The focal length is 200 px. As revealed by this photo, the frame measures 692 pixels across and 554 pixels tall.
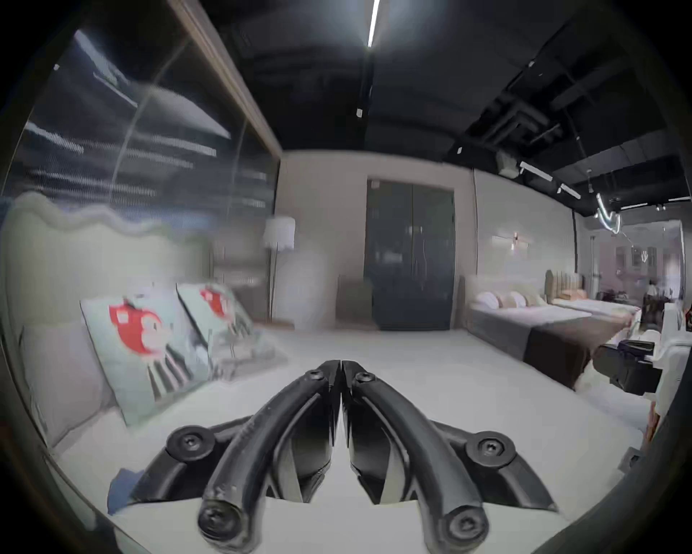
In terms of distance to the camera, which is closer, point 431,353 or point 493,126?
point 431,353

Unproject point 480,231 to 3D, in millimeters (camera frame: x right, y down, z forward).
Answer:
(2231, -753, 2878)

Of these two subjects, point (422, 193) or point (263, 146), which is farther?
point (422, 193)

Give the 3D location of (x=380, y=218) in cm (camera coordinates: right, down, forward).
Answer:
(50.4, -84.9, 289.7)

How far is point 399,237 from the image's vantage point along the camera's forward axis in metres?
2.909

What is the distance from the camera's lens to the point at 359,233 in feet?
9.503

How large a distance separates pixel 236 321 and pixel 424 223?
2.812 meters

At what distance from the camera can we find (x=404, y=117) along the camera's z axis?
6.248 ft

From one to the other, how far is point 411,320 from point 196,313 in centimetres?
277.9

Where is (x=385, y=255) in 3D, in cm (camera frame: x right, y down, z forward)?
(56.0, -30.7, 291.4)

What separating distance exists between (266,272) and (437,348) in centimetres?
232.6

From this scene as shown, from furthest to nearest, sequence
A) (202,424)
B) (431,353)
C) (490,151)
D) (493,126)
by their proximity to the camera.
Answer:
(490,151) > (493,126) > (431,353) > (202,424)

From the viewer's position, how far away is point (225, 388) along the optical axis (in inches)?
23.04

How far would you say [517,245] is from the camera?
9.439 feet

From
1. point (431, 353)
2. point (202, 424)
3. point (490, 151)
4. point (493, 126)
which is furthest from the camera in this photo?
point (490, 151)

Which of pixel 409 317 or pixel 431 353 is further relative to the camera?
pixel 409 317

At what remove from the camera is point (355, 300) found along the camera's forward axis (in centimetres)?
214.3

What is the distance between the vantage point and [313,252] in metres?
2.883

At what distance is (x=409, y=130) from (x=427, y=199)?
110.8 cm

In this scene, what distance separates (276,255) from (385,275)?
1.618 meters

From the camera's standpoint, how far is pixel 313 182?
9.407 feet

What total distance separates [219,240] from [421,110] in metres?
2.525

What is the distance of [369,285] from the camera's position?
2.199m
